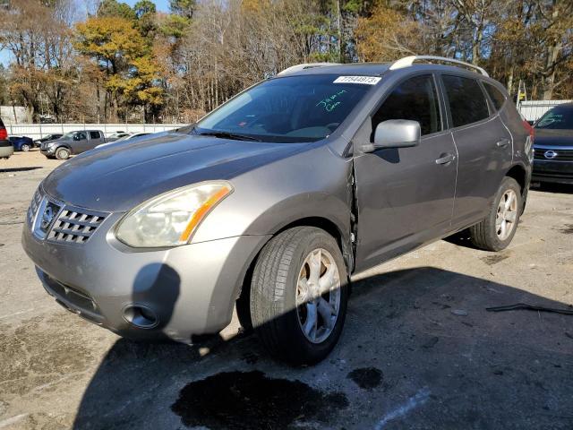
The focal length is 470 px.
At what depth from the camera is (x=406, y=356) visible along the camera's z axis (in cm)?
273

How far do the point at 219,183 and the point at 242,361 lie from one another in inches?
42.4

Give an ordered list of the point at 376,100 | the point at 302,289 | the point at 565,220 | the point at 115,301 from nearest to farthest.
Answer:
the point at 115,301 < the point at 302,289 < the point at 376,100 < the point at 565,220

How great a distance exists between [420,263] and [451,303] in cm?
94

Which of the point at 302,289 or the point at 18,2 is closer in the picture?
the point at 302,289

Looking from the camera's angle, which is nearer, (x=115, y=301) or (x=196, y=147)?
(x=115, y=301)

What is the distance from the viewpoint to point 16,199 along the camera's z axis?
8047 millimetres

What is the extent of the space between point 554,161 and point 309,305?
7.11 meters

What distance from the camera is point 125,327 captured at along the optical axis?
87.1 inches

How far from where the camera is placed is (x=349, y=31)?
116 feet

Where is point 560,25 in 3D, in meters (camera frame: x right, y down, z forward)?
(13.78, -9.54, 23.56)

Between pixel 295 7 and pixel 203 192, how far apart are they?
3541cm

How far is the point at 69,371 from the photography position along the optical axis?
261cm

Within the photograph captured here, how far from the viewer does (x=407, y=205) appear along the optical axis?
10.5 feet

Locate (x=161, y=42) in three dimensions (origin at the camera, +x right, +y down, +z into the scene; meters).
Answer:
(-13.28, -18.33, 49.75)

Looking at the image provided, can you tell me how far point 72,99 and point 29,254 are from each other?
5406 centimetres

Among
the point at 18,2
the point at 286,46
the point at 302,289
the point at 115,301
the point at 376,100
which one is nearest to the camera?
the point at 115,301

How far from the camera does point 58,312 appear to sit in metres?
3.35

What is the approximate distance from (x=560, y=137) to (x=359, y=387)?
7613 mm

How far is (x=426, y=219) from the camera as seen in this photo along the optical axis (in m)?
3.46

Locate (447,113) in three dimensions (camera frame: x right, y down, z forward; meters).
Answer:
(1.26, -0.80, 3.68)

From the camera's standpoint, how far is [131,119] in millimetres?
53812

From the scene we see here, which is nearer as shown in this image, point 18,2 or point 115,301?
point 115,301
